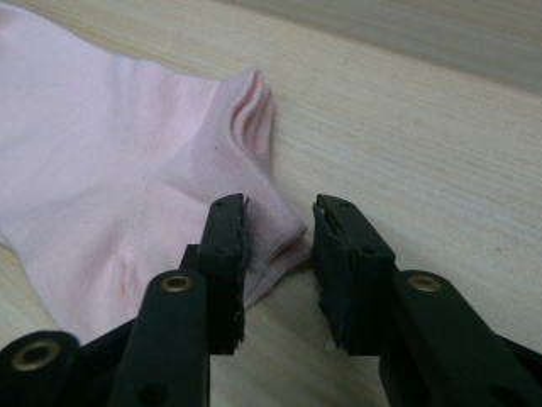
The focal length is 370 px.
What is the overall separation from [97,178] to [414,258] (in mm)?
111

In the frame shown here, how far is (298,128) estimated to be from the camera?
5.21 inches

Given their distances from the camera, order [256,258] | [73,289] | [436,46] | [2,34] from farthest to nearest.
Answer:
[2,34] → [436,46] → [73,289] → [256,258]

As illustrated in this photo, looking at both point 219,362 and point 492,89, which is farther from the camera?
point 492,89

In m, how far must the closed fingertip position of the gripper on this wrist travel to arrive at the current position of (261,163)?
0.024

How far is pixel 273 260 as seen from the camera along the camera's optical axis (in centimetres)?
10.0

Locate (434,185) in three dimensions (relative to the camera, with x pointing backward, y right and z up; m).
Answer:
(-0.119, 0.051, 0.006)

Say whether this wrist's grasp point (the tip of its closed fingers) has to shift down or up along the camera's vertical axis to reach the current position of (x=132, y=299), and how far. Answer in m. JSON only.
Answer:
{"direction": "down", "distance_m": 0.020}

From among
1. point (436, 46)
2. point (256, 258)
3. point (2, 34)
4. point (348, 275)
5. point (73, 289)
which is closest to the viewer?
point (348, 275)

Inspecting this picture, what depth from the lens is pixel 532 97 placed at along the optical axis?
0.413 ft

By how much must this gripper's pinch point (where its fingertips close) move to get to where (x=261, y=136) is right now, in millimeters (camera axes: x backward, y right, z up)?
(-16, -5, 30)

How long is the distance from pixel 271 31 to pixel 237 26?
0.015 meters

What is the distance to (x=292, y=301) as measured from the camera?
0.362ft

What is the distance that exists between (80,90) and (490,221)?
0.513 feet

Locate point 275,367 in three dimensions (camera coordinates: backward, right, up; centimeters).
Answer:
(-10.4, 0.1, -4.6)

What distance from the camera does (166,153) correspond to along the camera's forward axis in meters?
0.131

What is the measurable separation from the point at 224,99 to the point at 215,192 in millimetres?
43

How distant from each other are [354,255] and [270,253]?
2.9 centimetres

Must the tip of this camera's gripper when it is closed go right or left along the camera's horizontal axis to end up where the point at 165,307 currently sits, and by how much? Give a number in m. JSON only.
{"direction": "left", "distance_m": 0.019}

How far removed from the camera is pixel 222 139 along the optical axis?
0.120 m

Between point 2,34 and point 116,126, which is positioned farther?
point 2,34

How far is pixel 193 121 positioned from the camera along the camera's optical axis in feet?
0.442

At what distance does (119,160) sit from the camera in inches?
5.24

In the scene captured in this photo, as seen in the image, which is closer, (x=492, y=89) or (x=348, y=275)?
(x=348, y=275)

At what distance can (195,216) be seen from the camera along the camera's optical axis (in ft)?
0.337

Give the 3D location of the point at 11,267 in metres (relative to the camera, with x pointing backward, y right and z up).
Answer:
(-0.126, -0.093, -0.023)

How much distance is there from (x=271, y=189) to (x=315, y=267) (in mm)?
23
